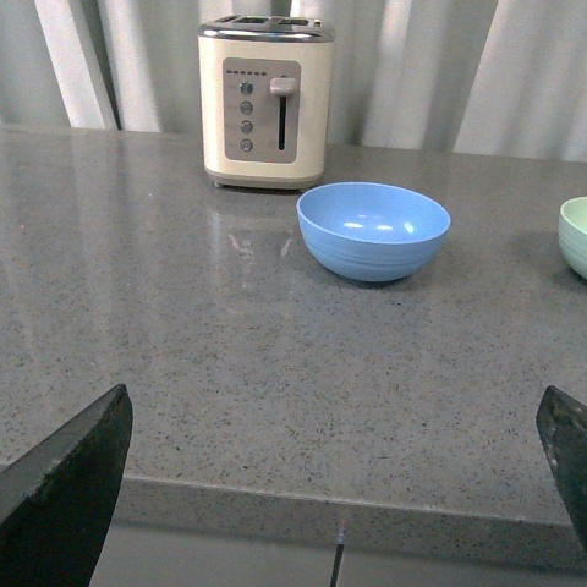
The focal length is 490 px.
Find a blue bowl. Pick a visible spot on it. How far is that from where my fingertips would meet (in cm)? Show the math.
Where the fingertips would meet: pixel (327, 403), depth ≈ 10.2 cm
Blue bowl: pixel (367, 243), depth ≈ 37.5 cm
Forward = object depth - fingertip depth = 37.5 - 10.2 = 27.3 cm
Right of the fingertips ≈ 5.5 cm
Down from the fingertips ≈ -6.5 cm
Distance = √(forward² + right² + down²) = √(27.3² + 5.5² + (-6.5)²) = 28.6 cm
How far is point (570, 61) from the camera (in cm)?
72.1
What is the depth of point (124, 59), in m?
0.785
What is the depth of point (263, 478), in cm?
25.9
